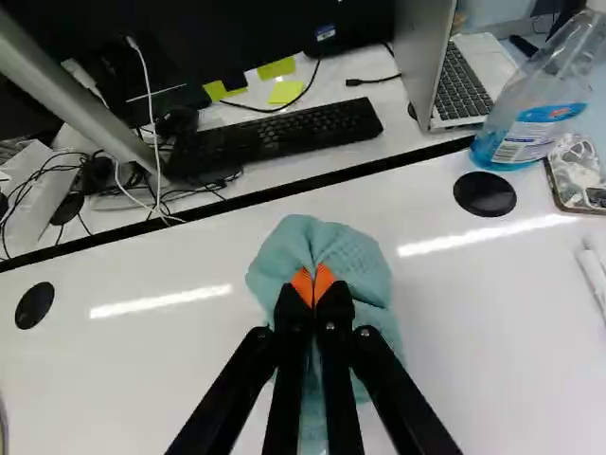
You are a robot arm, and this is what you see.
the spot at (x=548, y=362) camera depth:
256 millimeters.
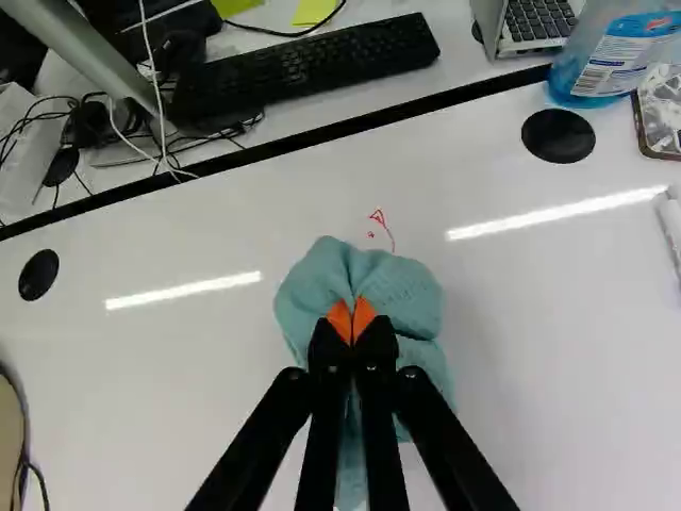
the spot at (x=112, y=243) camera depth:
406 millimeters.
